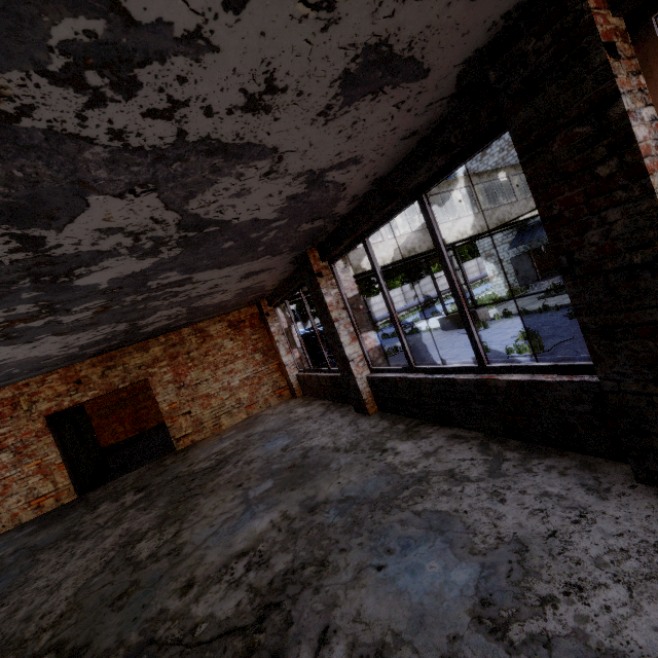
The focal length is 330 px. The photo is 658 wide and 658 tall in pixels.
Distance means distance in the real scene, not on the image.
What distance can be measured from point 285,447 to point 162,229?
14.4 ft

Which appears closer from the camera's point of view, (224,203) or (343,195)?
(224,203)

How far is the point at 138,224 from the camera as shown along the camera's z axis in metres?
2.73

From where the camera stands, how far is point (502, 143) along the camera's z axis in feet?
70.1

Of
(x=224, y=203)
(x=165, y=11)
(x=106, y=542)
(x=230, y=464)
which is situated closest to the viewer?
(x=165, y=11)

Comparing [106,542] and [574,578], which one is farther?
[106,542]

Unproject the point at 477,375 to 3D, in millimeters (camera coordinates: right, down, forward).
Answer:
(1683, 530, 3727)

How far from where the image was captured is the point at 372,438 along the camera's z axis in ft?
16.2

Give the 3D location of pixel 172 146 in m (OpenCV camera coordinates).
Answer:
(-0.94, -1.09, 1.97)

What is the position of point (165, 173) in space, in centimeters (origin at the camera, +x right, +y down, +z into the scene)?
(-109, -104, 220)

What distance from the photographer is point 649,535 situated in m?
1.98

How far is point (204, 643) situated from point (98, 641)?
4.12 feet

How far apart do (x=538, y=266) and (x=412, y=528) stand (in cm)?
3078

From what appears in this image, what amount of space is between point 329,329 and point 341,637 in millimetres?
4556

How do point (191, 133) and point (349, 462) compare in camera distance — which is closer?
point (191, 133)

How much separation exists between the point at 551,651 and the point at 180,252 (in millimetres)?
4230

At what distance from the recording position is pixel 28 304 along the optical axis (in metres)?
3.52

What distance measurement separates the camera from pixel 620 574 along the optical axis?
71.9 inches

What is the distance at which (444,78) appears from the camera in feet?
7.69

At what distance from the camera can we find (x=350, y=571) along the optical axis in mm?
2580

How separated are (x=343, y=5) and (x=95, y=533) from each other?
7.37 m

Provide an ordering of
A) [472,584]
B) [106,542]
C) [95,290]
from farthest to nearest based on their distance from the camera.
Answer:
[106,542] → [95,290] → [472,584]

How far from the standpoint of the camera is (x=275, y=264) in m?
6.08
